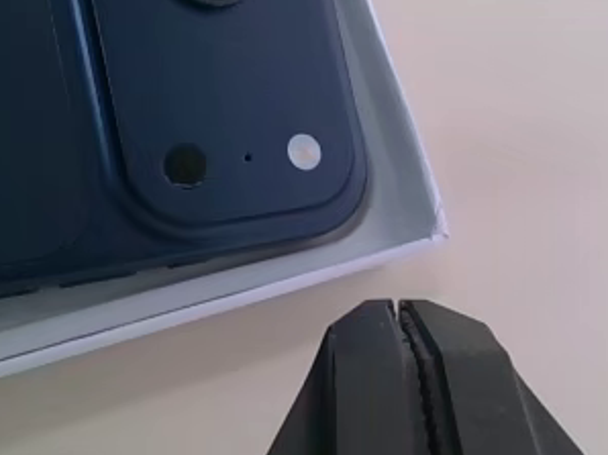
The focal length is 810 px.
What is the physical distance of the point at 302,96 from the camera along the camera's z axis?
5.59 inches

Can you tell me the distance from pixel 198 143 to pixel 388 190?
44 mm

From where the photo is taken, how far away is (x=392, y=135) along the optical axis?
6.31 inches

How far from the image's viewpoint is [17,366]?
121 mm

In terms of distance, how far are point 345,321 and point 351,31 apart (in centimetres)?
9.4

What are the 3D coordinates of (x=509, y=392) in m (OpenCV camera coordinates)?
(0.019, 0.015, 0.073)

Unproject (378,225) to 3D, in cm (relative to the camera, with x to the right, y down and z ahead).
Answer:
(1.4, 0.0, 15.6)

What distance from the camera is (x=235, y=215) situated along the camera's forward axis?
0.425ft

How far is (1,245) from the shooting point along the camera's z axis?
0.113 meters

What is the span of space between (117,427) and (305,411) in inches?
2.52

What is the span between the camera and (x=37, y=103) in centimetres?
12.3

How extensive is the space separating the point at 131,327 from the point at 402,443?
7.3 centimetres

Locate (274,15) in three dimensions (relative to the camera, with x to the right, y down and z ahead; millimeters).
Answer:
(-5, -37, 143)

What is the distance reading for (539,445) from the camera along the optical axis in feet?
0.225

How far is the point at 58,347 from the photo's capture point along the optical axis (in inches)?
4.83

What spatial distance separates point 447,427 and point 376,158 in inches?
3.75

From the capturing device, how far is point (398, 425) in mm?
69

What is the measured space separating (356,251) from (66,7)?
0.066 m
